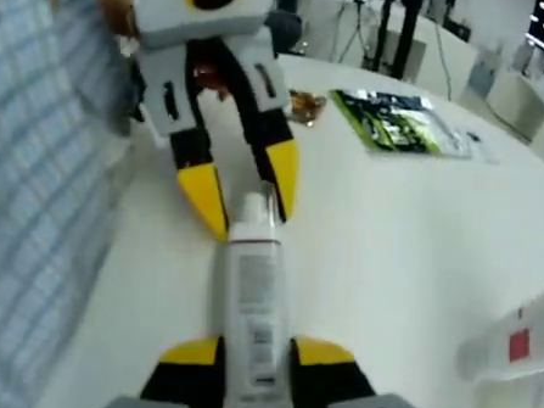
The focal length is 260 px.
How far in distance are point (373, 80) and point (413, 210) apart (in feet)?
0.82

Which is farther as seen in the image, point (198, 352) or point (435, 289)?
point (435, 289)

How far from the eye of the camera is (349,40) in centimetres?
136.0

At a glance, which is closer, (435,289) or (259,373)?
(259,373)

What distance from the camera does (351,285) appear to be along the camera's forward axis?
0.455ft

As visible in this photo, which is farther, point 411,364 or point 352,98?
point 352,98

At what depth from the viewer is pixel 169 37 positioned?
11.2 centimetres

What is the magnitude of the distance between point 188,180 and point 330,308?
106 millimetres

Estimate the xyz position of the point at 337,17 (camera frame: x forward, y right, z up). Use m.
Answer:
(1.259, 0.427, 1.187)

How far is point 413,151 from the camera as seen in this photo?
8.83 inches

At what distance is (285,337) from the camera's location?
0.341 feet

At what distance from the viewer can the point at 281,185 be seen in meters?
0.15

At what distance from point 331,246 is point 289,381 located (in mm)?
87

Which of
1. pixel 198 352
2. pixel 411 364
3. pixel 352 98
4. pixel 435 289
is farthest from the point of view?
pixel 352 98

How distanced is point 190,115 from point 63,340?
152 mm

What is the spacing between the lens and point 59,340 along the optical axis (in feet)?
0.29

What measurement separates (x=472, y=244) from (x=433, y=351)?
0.336 ft

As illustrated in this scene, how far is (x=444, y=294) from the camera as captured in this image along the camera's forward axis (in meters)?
0.14

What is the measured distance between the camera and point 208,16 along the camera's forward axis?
10.4 cm

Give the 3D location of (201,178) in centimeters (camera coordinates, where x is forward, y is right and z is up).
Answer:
(13.8, -3.9, 1.5)

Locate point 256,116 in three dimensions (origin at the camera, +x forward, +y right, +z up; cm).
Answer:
(15.0, -0.9, 5.4)

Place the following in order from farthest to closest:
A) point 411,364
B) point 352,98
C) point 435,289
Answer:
point 352,98 > point 435,289 > point 411,364

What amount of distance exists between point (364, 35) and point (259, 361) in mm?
1797
